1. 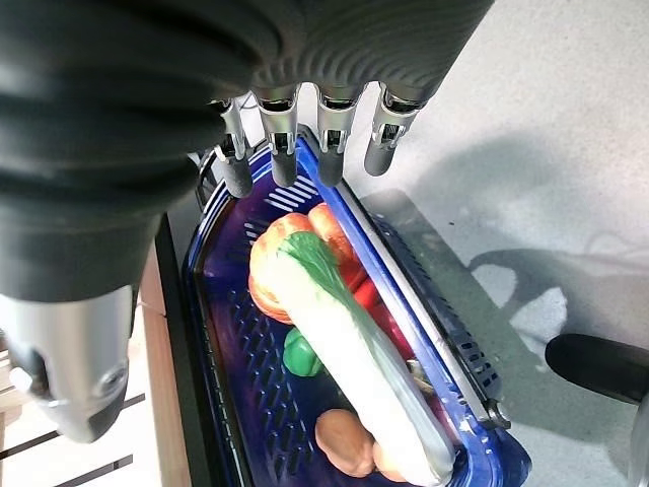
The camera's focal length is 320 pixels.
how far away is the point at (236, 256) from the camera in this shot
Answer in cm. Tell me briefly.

About 58.3 centimeters.

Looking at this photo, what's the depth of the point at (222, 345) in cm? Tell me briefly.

Around 47.9 centimeters.

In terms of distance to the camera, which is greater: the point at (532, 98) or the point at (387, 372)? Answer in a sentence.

The point at (532, 98) is the farther one.

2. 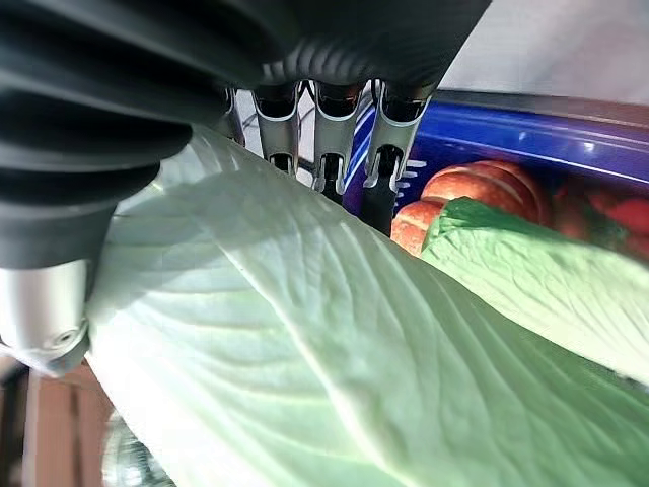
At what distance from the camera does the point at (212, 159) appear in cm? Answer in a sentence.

The depth is 8.8 centimeters.

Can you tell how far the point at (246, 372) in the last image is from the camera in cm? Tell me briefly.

6.6 centimeters or so.

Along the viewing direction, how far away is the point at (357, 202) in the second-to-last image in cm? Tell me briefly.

About 34.2 centimeters.

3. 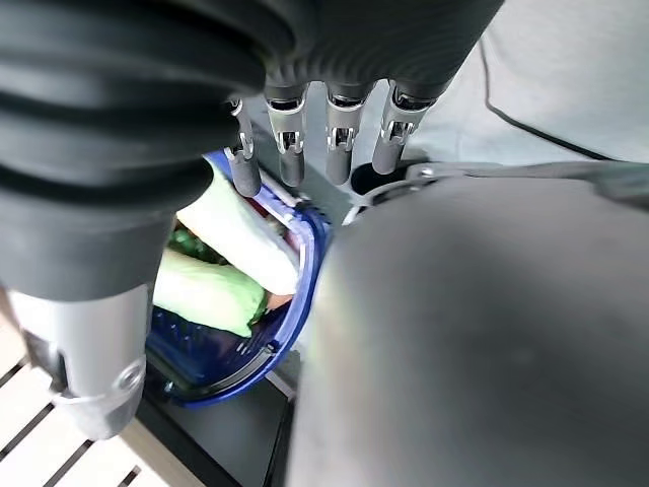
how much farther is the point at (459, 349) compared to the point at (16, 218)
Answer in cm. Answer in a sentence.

The point at (459, 349) is 5.7 centimeters farther back.

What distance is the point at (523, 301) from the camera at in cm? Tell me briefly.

10.8 centimeters from the camera.

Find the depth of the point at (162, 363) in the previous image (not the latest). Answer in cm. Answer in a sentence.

It's 7.1 centimeters away.

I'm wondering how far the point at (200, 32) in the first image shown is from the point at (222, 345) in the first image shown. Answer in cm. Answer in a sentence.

It comes to 47.3 centimeters.

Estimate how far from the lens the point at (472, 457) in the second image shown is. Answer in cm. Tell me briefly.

Looks like 5.8 centimeters.

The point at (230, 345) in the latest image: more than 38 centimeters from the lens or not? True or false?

true

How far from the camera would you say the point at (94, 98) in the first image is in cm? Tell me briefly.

4.4 centimeters, roughly.

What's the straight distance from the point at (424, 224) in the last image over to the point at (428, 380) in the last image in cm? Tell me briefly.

Approximately 8.7 centimeters.

